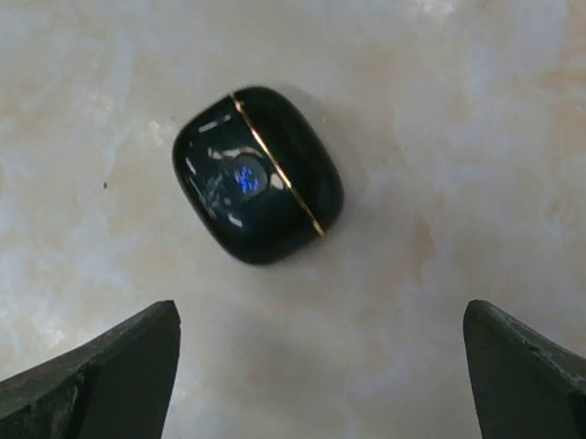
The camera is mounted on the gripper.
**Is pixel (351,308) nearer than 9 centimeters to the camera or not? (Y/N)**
N

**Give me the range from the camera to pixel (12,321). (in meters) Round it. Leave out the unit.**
0.20

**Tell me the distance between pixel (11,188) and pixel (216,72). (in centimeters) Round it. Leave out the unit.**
8

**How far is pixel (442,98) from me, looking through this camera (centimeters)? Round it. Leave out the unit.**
19

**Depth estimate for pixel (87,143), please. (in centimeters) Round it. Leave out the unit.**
20

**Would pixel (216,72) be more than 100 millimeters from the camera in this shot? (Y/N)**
Y

